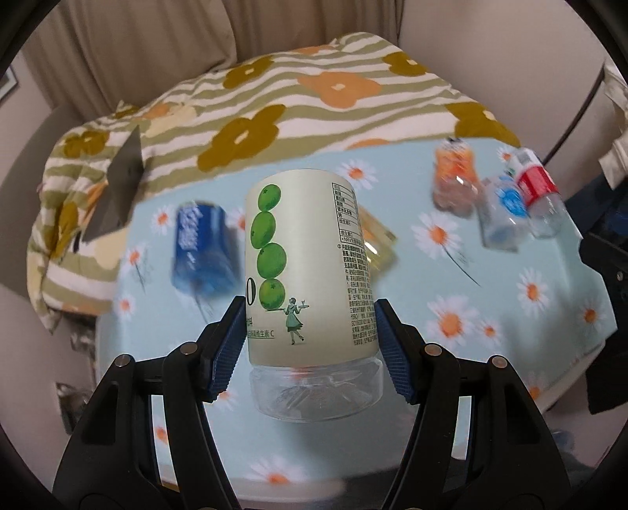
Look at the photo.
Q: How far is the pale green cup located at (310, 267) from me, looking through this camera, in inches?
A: 3.6 inches
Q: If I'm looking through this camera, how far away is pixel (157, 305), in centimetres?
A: 25.0 centimetres
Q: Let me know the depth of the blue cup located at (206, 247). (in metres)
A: 0.217 metres
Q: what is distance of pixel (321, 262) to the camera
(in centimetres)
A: 9.1 centimetres
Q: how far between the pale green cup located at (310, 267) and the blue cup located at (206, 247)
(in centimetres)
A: 16.2 centimetres
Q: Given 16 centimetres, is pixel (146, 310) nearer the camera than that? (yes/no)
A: No
